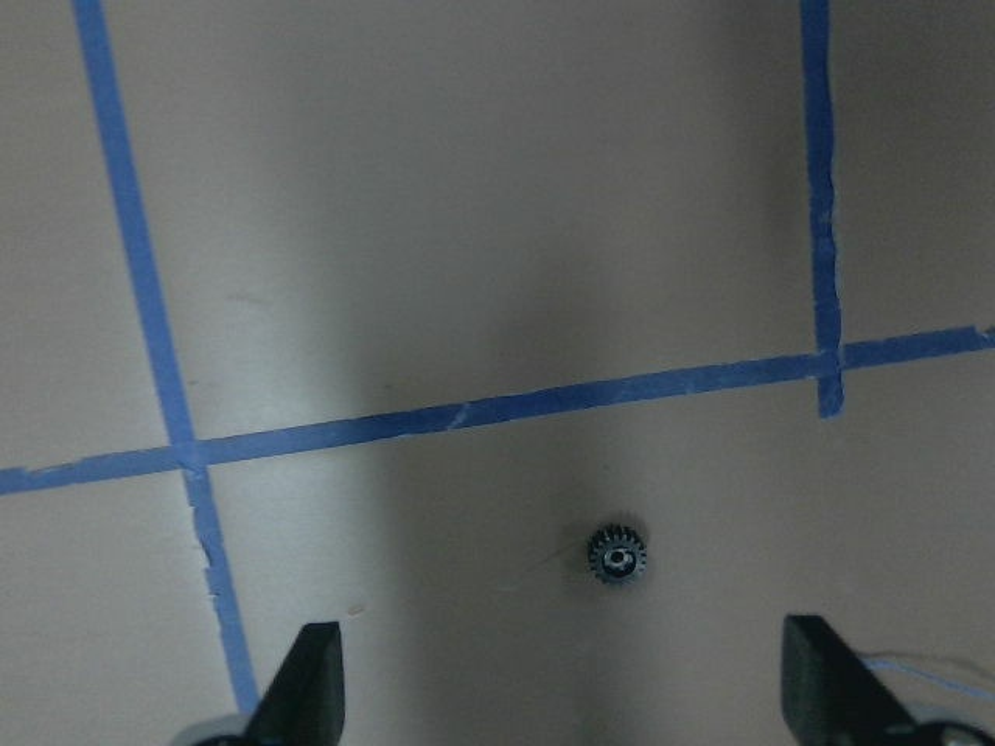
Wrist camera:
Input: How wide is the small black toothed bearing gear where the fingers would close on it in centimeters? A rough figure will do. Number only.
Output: 2
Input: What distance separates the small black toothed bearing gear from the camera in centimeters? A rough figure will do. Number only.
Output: 28
